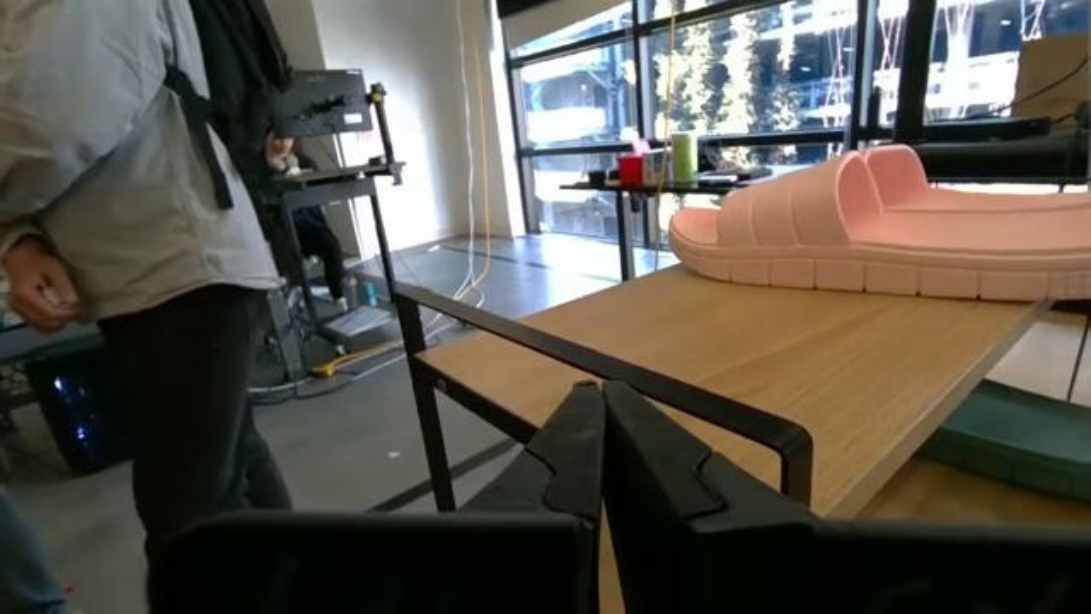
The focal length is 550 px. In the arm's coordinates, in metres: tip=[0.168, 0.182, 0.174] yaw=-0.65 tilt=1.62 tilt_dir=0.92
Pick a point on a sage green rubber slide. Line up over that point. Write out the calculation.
Sage green rubber slide: pixel (1013, 437)
Where the gripper would land: (614, 601)
Error right in the image ≈ 0.278 m
Error up in the image ≈ 0.220 m
Image right, in the arm's axes = (cos(yaw), sin(yaw)) = (cos(-0.65), sin(-0.65)) = (0.796, -0.605)
Image up, in the arm's axes = (-sin(yaw), cos(yaw)) = (0.605, 0.796)
Move = error right * image right + error up * image up = 0.278 * (0.796, -0.605) + 0.220 * (0.605, 0.796) = (0.354, 0.007) m
Target = tip + move = (0.168, 0.182) + (0.354, 0.007) = (0.522, 0.189) m
Length of the move = sqrt(0.354^2 + 0.007^2) = 0.354 m
Lined up to begin with (within 0.02 m)? 0.354 >= 0.02, so no
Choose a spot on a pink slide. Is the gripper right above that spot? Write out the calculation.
Pink slide: pixel (831, 229)
Where the gripper would land: (614, 601)
Error right in the image ≈ 0.131 m
Error up in the image ≈ 0.178 m
Image right, in the arm's axes = (cos(yaw), sin(yaw)) = (cos(-0.65), sin(-0.65)) = (0.796, -0.605)
Image up, in the arm's axes = (-sin(yaw), cos(yaw)) = (0.605, 0.796)
Move = error right * image right + error up * image up = 0.131 * (0.796, -0.605) + 0.178 * (0.605, 0.796) = (0.212, 0.062) m
Target = tip + move = (0.168, 0.182) + (0.212, 0.062) = (0.380, 0.244) m
Length of the move = sqrt(0.212^2 + 0.062^2) = 0.221 m
Lined up (within 0.02 m)? 0.221 >= 0.02, so no
